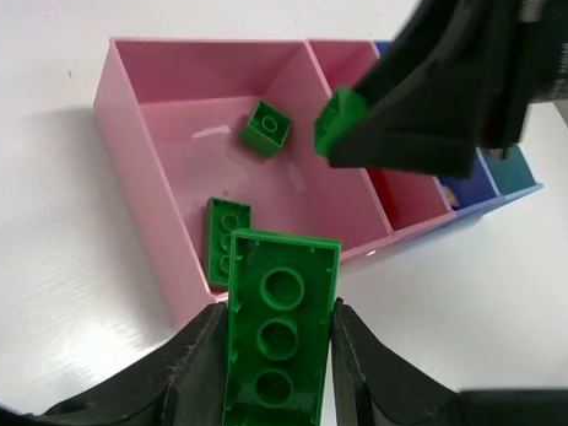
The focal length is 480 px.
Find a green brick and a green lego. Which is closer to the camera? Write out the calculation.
Green brick: at (347, 107), depth ≈ 28.1 cm
Green lego: at (285, 274), depth ≈ 14.0 cm
Depths: 14.0 < 28.1
Answer: green lego
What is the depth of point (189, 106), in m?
0.371
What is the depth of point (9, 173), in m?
0.292
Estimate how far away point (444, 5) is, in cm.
25.2
